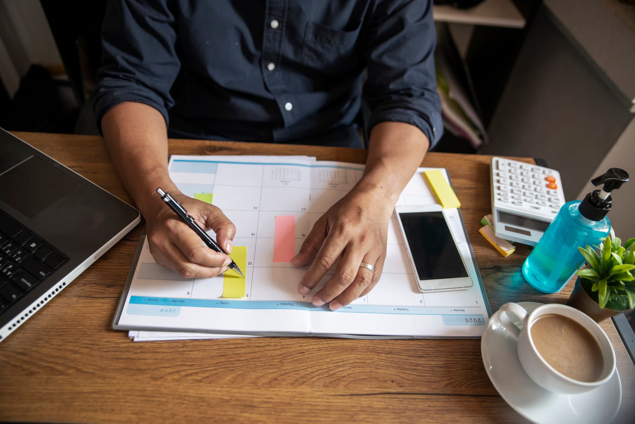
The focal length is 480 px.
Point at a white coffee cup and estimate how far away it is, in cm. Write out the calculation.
Position in the image: (538, 362)
Endpoints: (498, 313), (608, 379)
Span in pixels = sqrt((608 - 498)^2 + (379 - 313)^2) = 128 px
Actual span: about 12.7 cm
Depth = focal length * actual span / span in pixels = 480 * 12.7 / 128 = 47.6 cm
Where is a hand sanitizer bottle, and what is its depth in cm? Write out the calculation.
Position in the image: (572, 235)
Endpoints: (534, 287), (621, 170)
Span in pixels = sqrt((621 - 534)^2 + (287 - 170)^2) = 146 px
Actual span: about 16.5 cm
Depth = focal length * actual span / span in pixels = 480 * 16.5 / 146 = 54.2 cm
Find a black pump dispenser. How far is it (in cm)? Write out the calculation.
Position in the image: (602, 195)
Endpoints: (586, 217), (620, 169)
Span in pixels = sqrt((620 - 586)^2 + (217 - 169)^2) = 59 px
Actual span: about 6.2 cm
Depth = focal length * actual span / span in pixels = 480 * 6.2 / 59 = 50.4 cm
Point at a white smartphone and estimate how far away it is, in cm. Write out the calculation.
Position in the image: (431, 249)
Endpoints: (411, 206), (452, 289)
Span in pixels = sqrt((452 - 411)^2 + (289 - 206)^2) = 93 px
Actual span: about 11.7 cm
Depth = focal length * actual span / span in pixels = 480 * 11.7 / 93 = 60.4 cm
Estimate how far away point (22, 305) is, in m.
0.491
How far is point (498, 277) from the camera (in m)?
0.588
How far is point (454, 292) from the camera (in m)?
0.565
